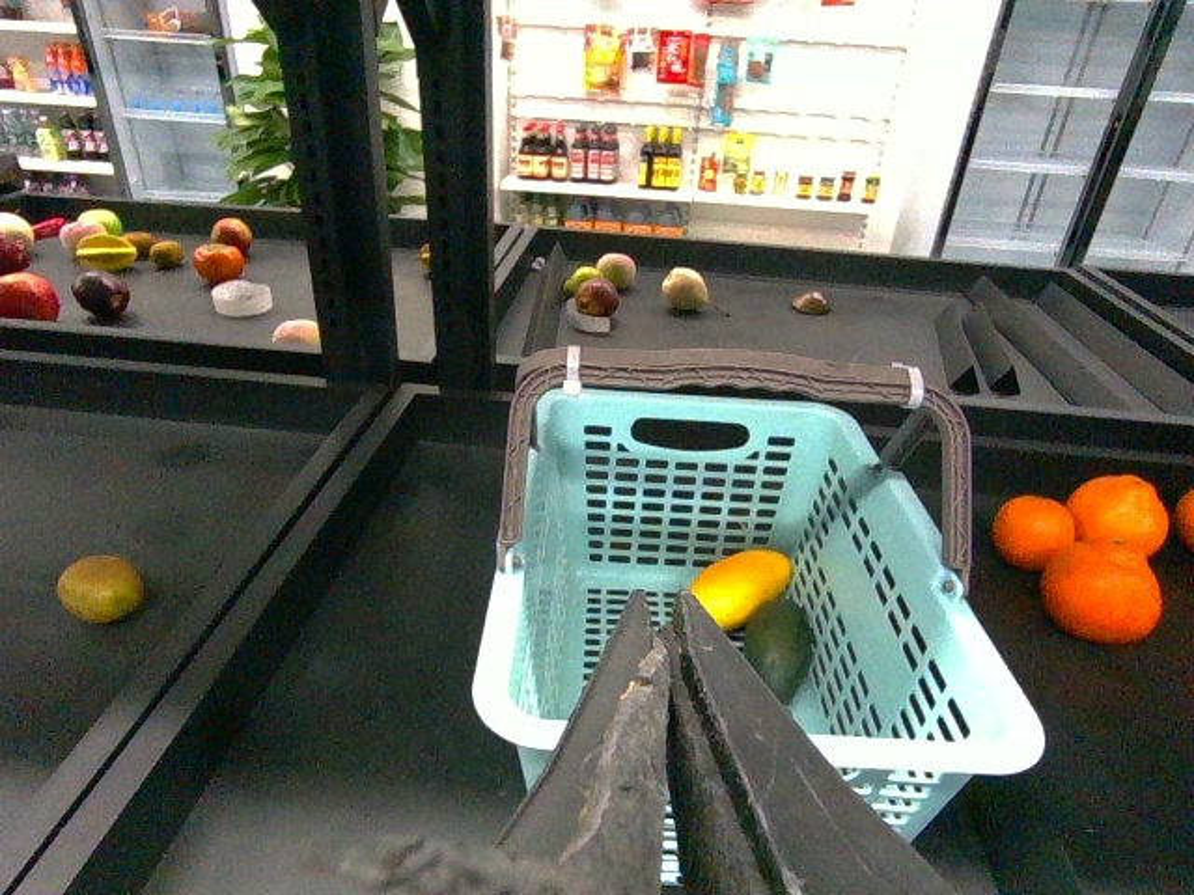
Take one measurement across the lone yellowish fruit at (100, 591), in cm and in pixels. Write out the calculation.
Physical size ≈ 6.2 cm
Edge pixels: (100, 554), (100, 623)
Apparent size = 623 − 554 = 69 px
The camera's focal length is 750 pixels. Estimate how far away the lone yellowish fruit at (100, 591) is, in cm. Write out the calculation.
Depth = focal length × physical size / apparent size = 750 × 6.2 / 69 = 67.4 cm
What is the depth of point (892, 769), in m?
0.34
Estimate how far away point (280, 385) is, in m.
0.94
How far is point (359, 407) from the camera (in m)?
0.91
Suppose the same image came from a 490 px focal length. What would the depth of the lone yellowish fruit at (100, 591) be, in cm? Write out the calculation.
Depth = focal length × physical size / apparent size = 490 × 6.2 / 69 = 44.0 cm
